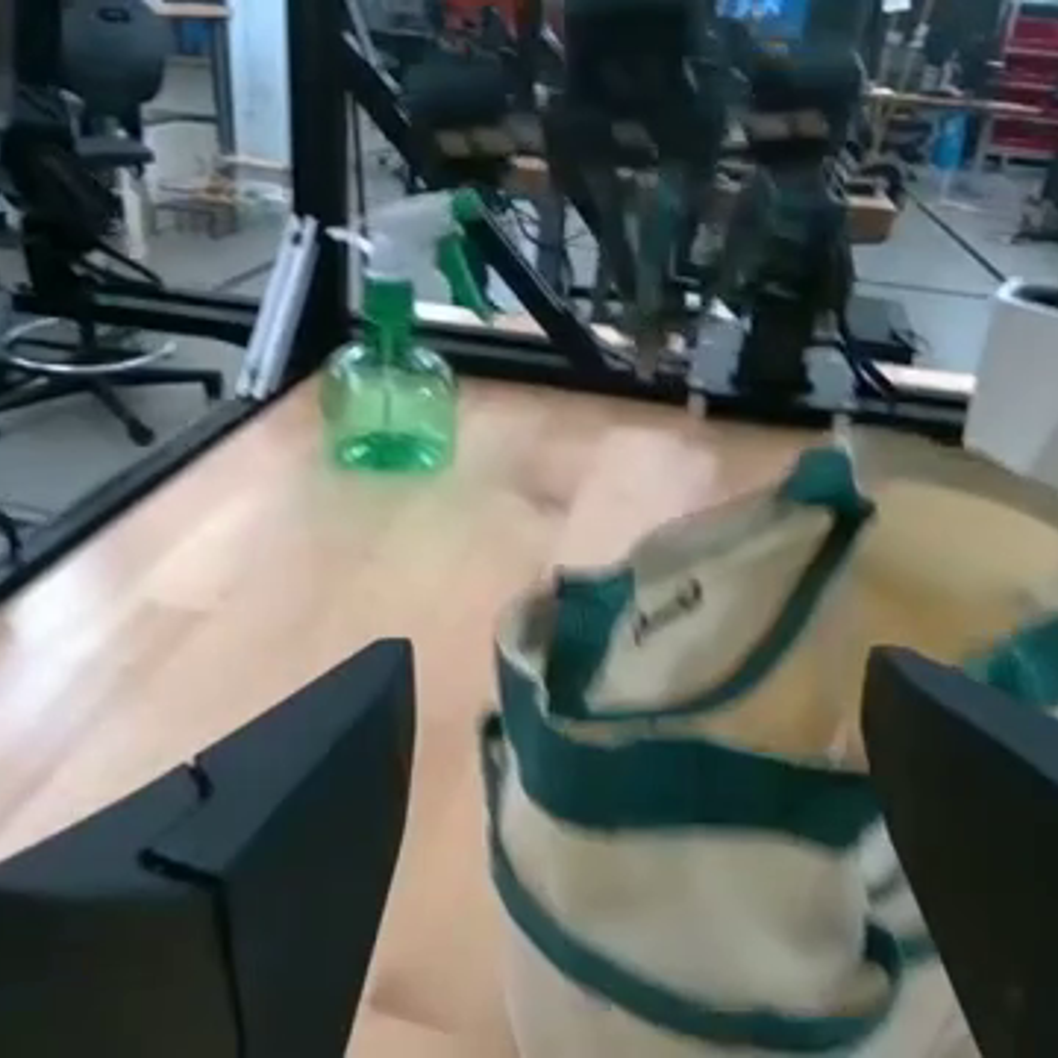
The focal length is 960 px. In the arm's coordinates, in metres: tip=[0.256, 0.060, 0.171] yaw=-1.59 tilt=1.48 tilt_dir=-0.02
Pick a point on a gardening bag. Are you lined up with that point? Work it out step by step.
Gardening bag: pixel (718, 936)
Where the gripper would land, going straight down: below the image
Offset right in the image ~ 0.023 m
Offset up in the image ~ 0.031 m
Image right, in the arm's axes = (cos(yaw), sin(yaw)) = (cos(-1.59), sin(-1.59)) = (-0.019, -1.000)
Image up, in the arm's axes = (-sin(yaw), cos(yaw)) = (1.000, -0.019)
Move = offset right * image right + offset up * image up = 0.023 * (-0.019, -1.000) + 0.031 * (1.000, -0.019) = (0.031, -0.024) m
New position = tip + move = (0.256, 0.060) + (0.031, -0.024) = (0.287, 0.036) m
Length of the move = sqrt(0.031**2 + (-0.024)**2) = 0.039 m
Lined up (within 0.02 m)? 0.039 >= 0.02, so no
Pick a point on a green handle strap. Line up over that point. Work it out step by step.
Green handle strap: pixel (821, 483)
Where the gripper would land, going straight down: below the image
Offset right in the image ~ 0.068 m
Offset up in the image ~ 0.164 m
Image right, in the arm's axes = (cos(yaw), sin(yaw)) = (cos(-1.59), sin(-1.59)) = (-0.019, -1.000)
Image up, in the arm's axes = (-sin(yaw), cos(yaw)) = (1.000, -0.019)
Move = offset right * image right + offset up * image up = 0.068 * (-0.019, -1.000) + 0.164 * (1.000, -0.019) = (0.163, -0.071) m
New position = tip + move = (0.256, 0.060) + (0.163, -0.071) = (0.419, -0.011) m
Length of the move = sqrt(0.163**2 + (-0.071)**2) = 0.178 m
Lined up to begin with (within 0.02 m)? 0.178 >= 0.02, so no
